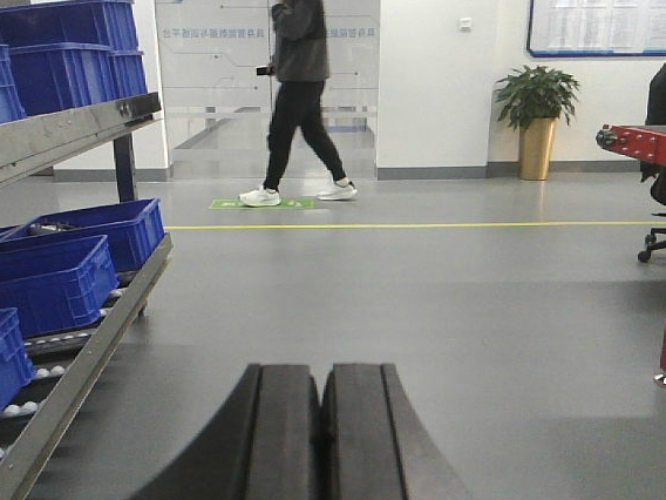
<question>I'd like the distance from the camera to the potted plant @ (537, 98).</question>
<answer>4.67 m</answer>
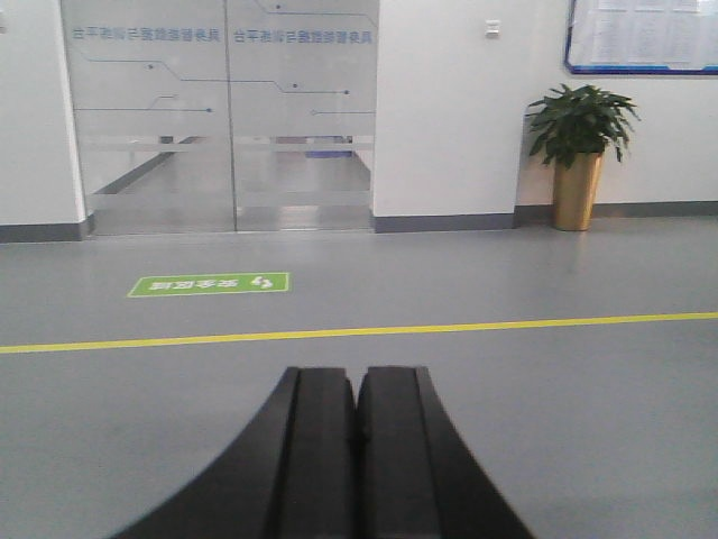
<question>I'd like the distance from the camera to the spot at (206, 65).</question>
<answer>3.23 m</answer>
